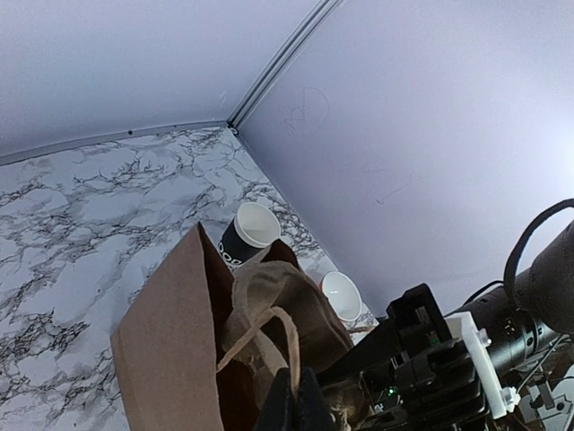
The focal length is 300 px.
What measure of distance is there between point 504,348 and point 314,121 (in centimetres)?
70.7

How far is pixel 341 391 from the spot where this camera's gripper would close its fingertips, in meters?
0.09

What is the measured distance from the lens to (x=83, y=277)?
37.6 cm

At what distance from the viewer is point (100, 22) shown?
334 millimetres

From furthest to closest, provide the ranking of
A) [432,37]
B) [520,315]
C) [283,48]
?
[283,48], [432,37], [520,315]

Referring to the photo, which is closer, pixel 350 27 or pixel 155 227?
pixel 155 227

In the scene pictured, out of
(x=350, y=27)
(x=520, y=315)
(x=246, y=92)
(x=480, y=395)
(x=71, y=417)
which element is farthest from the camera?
(x=246, y=92)

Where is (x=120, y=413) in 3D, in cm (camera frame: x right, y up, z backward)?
(-22.9, -25.6, -30.4)

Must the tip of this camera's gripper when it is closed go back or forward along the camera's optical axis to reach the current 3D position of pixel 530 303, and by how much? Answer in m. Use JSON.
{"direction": "forward", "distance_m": 0.044}

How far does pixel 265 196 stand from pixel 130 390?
54.2 centimetres

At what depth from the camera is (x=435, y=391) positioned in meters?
0.07

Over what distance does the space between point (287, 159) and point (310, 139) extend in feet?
0.30

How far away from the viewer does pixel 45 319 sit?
0.30m

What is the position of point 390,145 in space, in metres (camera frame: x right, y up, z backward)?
(0.230, 0.179, -0.671)

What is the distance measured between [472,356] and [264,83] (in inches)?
32.50

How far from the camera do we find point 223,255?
54.7 cm

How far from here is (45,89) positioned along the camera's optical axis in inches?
13.80

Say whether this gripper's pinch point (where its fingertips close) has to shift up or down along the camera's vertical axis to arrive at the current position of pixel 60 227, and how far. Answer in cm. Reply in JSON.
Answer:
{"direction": "up", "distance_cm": 4.3}

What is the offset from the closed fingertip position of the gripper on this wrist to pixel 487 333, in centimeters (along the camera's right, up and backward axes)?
(11.3, -1.2, -5.1)

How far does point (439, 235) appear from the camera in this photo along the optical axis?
66.6 centimetres

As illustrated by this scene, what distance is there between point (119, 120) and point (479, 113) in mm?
771

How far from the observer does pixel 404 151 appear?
65.7cm

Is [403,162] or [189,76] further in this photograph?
[403,162]

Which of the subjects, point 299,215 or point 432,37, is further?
point 299,215

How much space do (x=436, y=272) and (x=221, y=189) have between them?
557mm

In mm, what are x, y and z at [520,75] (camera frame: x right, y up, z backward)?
(479, 305, -461)

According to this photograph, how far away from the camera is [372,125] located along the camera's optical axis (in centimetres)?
68.1
